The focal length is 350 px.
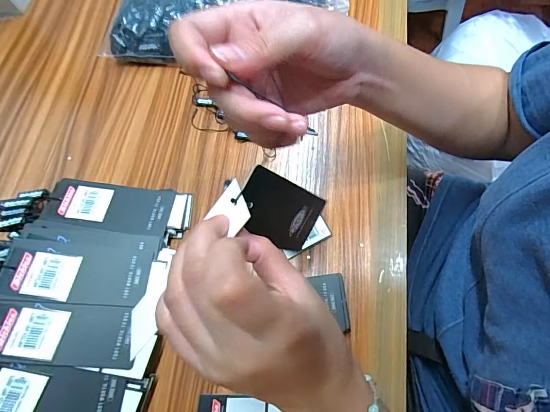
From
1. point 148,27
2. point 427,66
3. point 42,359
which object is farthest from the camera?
point 148,27

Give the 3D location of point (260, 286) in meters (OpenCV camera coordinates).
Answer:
(-0.005, 0.032, 0.143)

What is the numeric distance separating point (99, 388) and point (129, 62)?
0.35 m

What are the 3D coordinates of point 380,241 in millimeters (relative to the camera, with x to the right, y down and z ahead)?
(108, 35, 343)

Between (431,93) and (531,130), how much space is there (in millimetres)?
92

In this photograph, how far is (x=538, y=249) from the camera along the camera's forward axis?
19.7 centimetres

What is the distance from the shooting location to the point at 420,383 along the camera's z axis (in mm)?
366

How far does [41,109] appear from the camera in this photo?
0.44m

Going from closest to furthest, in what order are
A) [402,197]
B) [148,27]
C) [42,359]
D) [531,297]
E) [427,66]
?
[531,297]
[427,66]
[42,359]
[402,197]
[148,27]

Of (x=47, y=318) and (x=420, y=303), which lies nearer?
(x=47, y=318)

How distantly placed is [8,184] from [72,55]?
0.580 feet

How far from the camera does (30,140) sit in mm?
427

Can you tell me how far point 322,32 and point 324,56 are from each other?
0.48 inches

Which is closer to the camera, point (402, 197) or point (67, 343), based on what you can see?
point (67, 343)

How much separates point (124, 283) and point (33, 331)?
6.9cm

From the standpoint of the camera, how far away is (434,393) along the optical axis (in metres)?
0.36

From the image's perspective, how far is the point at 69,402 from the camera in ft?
0.98

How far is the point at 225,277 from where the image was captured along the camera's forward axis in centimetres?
13.7

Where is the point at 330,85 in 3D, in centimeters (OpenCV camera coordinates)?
(3.6, -7.6, 21.7)

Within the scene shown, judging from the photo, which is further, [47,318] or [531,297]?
[47,318]

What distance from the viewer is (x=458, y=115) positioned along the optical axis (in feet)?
0.92

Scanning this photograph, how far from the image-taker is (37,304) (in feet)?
1.02

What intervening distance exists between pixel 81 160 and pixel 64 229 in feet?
0.34
